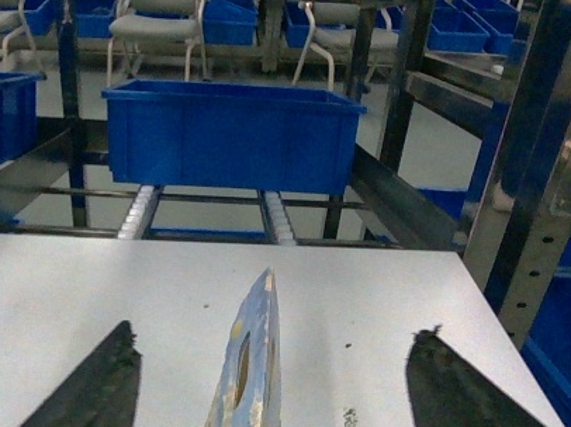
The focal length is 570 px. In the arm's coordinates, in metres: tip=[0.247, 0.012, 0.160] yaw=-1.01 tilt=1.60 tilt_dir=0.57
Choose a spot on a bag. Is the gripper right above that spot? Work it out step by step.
Bag: pixel (242, 426)
Spot straight below the gripper: below the image
Gap right in the image ≈ 0.002 m
Gap up in the image ≈ 0.087 m
Image right, in the arm's axes = (cos(yaw), sin(yaw)) = (cos(-1.01), sin(-1.01)) = (0.532, -0.847)
Image up, in the arm's axes = (-sin(yaw), cos(yaw)) = (0.847, 0.532)
Move = gap right * image right + gap up * image up = 0.002 * (0.532, -0.847) + 0.087 * (0.847, 0.532) = (0.075, 0.045) m
Goal = tip + move = (0.247, 0.012) + (0.075, 0.045) = (0.322, 0.057) m
Length of the move = sqrt(0.075^2 + 0.045^2) = 0.087 m
Lined up (within 0.02 m)? 0.087 >= 0.02, so no
